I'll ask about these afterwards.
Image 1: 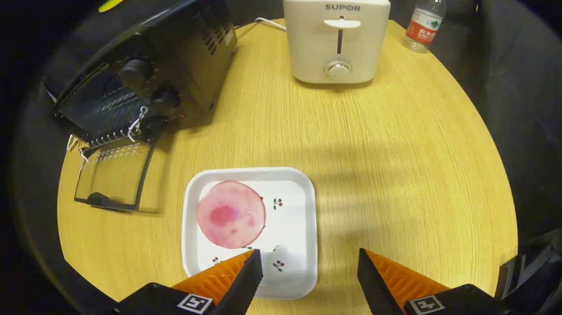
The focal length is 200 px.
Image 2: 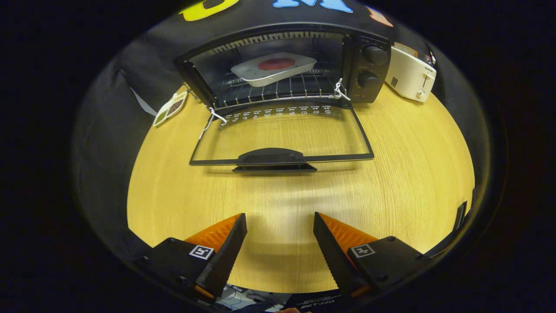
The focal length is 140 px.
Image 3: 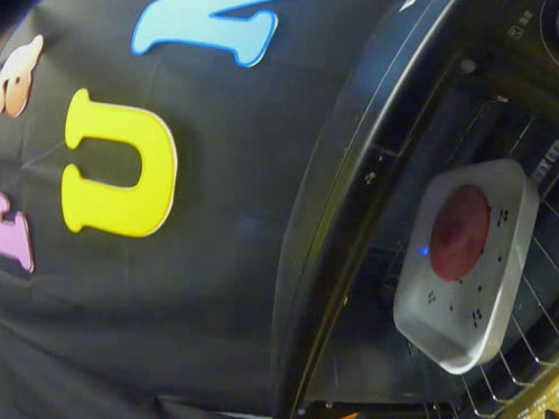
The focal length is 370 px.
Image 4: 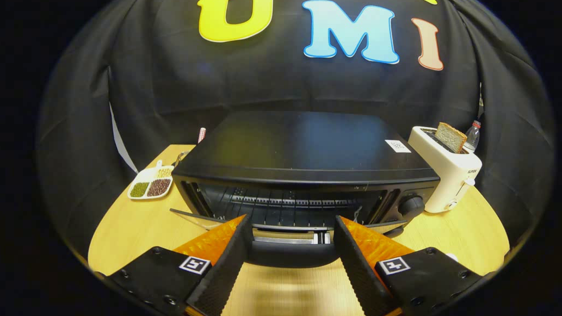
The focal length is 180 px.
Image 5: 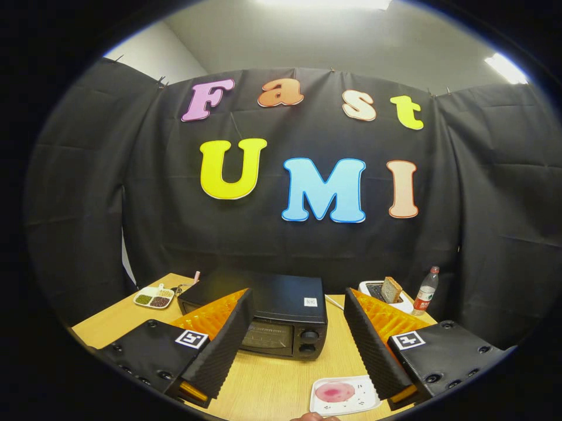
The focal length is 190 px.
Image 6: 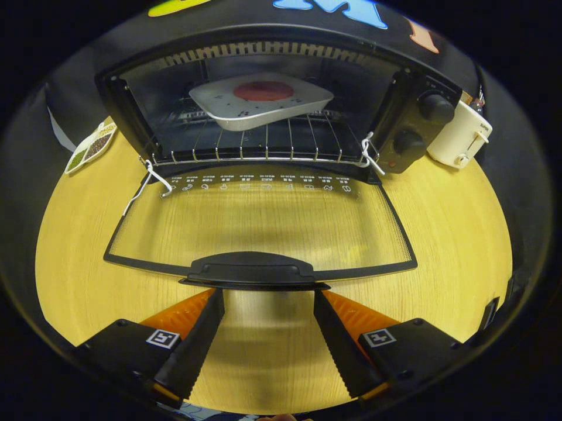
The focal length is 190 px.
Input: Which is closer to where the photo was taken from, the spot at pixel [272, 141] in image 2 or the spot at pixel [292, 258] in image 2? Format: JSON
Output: {"answer": "spot at pixel [292, 258] in image 2"}
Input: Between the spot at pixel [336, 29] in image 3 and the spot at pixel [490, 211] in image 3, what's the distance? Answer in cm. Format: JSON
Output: {"answer_cm": 47.2}
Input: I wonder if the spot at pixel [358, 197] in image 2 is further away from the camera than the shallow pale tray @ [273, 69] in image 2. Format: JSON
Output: {"answer": false}
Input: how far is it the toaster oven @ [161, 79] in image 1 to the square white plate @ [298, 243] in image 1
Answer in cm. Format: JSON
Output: {"answer_cm": 26.0}
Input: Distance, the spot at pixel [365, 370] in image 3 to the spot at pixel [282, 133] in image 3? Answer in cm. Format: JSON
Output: {"answer_cm": 47.3}
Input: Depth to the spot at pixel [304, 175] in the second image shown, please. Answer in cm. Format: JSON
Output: {"answer_cm": 20.1}
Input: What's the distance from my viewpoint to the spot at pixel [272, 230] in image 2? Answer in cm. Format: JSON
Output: {"answer_cm": 17.1}
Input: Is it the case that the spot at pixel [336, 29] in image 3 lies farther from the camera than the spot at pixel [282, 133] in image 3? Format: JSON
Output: {"answer": false}
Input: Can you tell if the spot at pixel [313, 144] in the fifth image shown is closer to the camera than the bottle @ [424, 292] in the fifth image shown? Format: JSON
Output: {"answer": false}
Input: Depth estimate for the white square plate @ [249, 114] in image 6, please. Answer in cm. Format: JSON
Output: {"answer_cm": 16.5}
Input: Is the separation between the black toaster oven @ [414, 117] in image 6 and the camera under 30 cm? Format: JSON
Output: {"answer": true}
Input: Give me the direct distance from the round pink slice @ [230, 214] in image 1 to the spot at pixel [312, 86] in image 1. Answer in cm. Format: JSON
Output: {"answer_cm": 23.3}
